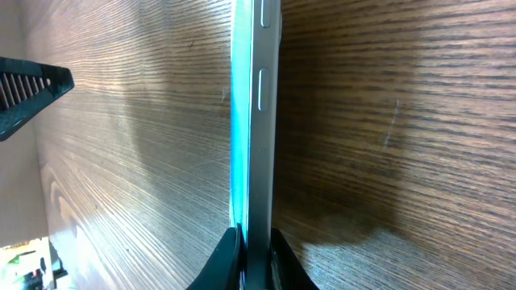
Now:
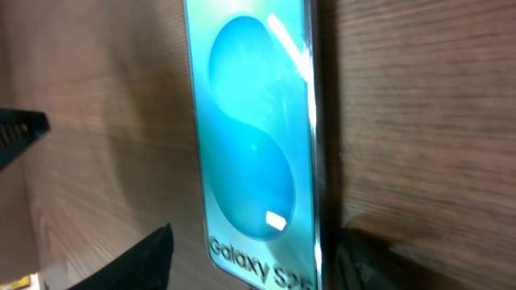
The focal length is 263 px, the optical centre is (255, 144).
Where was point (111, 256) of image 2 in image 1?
[123, 220]
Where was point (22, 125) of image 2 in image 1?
[45, 79]
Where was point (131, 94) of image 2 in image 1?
[155, 55]
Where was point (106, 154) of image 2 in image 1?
[124, 117]
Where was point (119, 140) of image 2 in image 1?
[139, 103]
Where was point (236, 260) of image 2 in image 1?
hidden
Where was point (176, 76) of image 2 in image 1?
[206, 34]
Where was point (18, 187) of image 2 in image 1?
[29, 152]
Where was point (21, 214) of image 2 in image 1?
[32, 179]
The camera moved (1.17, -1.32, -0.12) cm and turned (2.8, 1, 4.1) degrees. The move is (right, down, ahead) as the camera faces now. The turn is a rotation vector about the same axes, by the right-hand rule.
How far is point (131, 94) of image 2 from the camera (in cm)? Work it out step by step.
Same point in image 1: (155, 55)
Lens distortion: small
With the camera's turn undone = (155, 55) rotated by (-2.8, -1, -4.1) degrees = (146, 76)
Disparity in y = 76 − 94 = -18 px
Pixels from centre = 76 − 144 = -68 px
Depth = (focal length × move down − pixels from centre × move ahead) / disparity = (263 × (-1.32) − (-68) × (-0.12)) / (-18) = (-347.16 − 8.16) / (-18) = -355.32 / (-18) = 19.7 cm
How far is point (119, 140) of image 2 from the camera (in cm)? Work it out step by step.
Same point in image 1: (139, 103)
Lens distortion: small
With the camera's turn undone = (139, 103) rotated by (-2.8, -1, -4.1) degrees = (132, 124)
Disparity in y = 124 − 140 = -16 px
Pixels from centre = 124 − 144 = -20 px
Depth = (focal length × move down − pixels from centre × move ahead) / disparity = (263 × (-1.32) − (-20) × (-0.12)) / (-16) = (-347.16 − 2.4) / (-16) = -349.56 / (-16) = 21.8 cm
